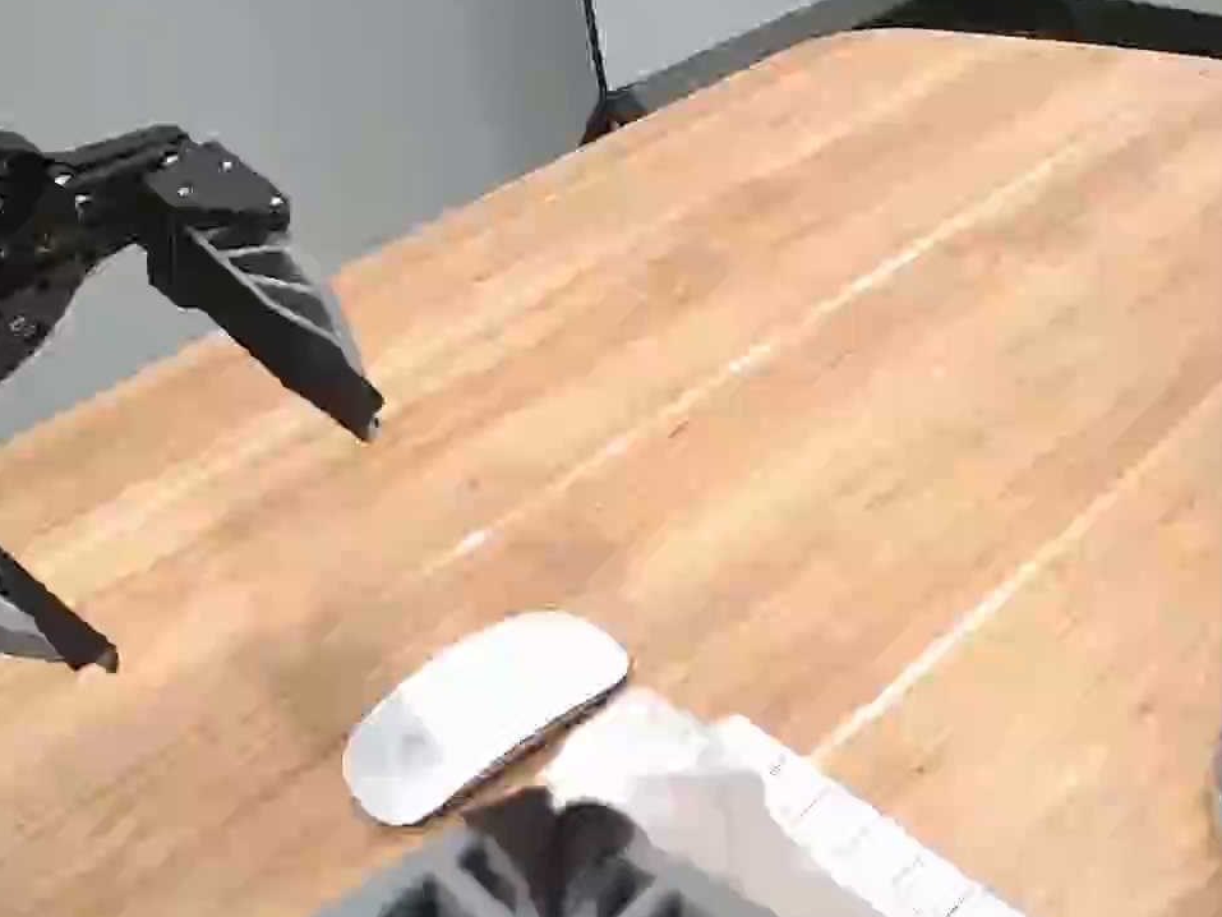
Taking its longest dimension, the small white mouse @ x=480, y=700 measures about 4.4 in.
